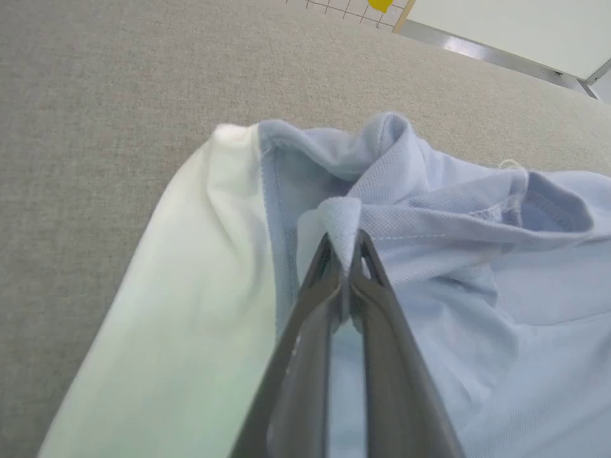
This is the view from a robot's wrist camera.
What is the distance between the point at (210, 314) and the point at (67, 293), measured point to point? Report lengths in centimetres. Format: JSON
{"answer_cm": 5.5}
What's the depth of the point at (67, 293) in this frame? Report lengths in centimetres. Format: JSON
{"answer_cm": 12.9}
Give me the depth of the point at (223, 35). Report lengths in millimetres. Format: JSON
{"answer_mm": 224}
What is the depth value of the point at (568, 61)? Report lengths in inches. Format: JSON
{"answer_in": 46.3}
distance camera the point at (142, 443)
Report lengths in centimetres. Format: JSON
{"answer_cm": 11.7}
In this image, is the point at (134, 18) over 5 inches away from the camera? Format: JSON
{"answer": true}
